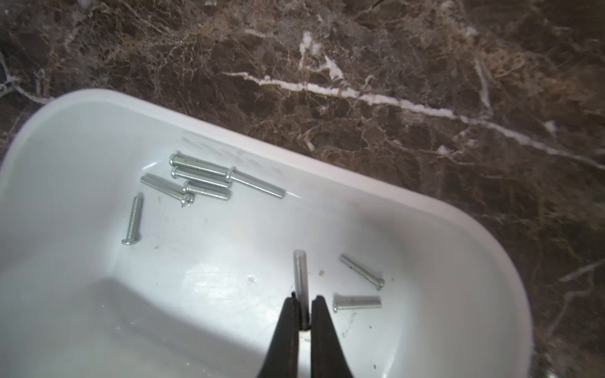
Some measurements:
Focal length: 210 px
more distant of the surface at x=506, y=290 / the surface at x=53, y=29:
surface at x=53, y=29
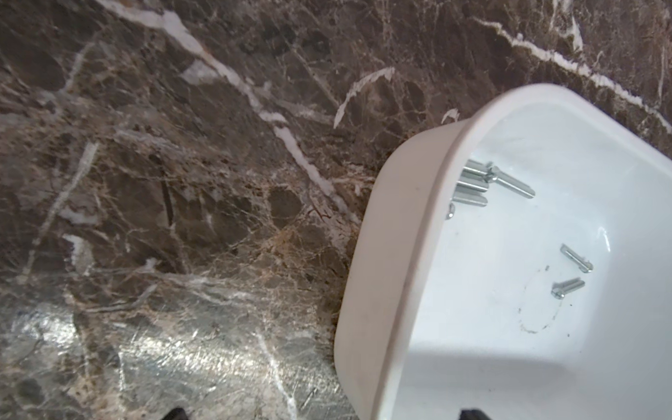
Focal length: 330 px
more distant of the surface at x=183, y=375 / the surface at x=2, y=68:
surface at x=183, y=375
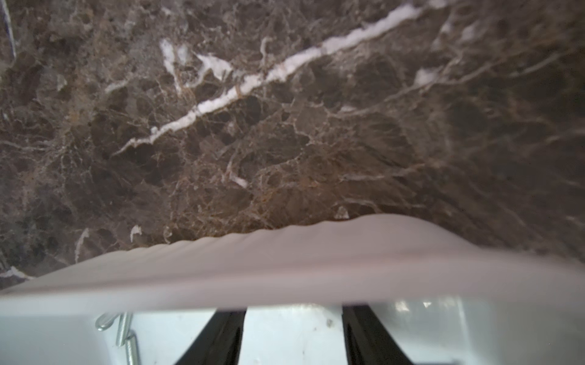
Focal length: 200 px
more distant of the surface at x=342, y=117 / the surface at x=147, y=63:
surface at x=147, y=63
